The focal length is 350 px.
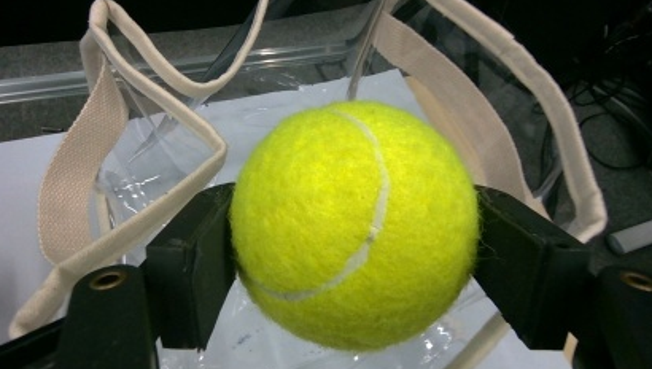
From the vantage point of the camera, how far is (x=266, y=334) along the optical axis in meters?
0.29

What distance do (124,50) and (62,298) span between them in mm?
123

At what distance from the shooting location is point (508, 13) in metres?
1.44

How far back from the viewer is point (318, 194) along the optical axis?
70mm

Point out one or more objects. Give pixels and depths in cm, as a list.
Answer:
- tennis ball [353, 225]: 6.9 cm

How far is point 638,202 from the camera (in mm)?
1261

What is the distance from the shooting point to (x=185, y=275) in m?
0.07

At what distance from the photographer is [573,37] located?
1.28m

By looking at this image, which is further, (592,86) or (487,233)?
(592,86)

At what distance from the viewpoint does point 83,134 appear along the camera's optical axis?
18.5cm

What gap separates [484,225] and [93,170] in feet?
0.68

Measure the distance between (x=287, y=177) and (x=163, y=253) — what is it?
0.03 m

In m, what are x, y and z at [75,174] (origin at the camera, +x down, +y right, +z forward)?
(-0.006, -0.139, 0.188)

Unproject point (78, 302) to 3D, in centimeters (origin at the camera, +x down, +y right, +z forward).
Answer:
(2.0, -4.1, 5.7)

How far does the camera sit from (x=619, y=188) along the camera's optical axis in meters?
1.27

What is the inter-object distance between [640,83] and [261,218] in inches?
81.54

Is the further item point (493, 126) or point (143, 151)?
point (143, 151)

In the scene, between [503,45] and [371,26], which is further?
[371,26]
